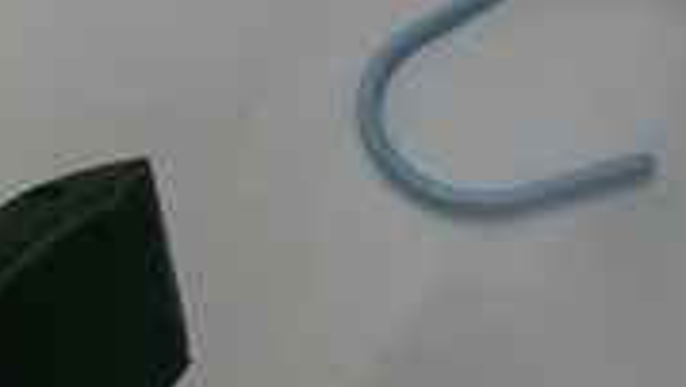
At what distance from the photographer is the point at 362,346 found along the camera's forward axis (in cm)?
14.7

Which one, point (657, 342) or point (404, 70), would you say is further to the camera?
point (404, 70)

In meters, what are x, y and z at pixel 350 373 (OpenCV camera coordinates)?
(0.002, 0.031, 0.145)

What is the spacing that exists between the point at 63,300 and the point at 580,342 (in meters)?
0.094

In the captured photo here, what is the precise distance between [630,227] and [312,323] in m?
0.062

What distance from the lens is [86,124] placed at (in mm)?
177

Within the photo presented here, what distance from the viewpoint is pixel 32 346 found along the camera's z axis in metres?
0.074

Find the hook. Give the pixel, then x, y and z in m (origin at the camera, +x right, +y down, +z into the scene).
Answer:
(480,201), at (0.026, 0.001, 0.158)

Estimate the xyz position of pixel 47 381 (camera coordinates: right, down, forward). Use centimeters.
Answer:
(-2.4, 1.6, 7.5)

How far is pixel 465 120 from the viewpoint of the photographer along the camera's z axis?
170 millimetres

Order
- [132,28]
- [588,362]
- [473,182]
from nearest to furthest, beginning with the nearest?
[588,362] < [473,182] < [132,28]

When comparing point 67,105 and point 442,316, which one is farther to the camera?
point 67,105

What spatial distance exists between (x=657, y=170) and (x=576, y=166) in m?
0.016

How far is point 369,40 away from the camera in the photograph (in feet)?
0.597

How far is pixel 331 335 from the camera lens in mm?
149

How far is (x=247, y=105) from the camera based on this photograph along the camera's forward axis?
0.578 ft

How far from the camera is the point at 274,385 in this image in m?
0.146
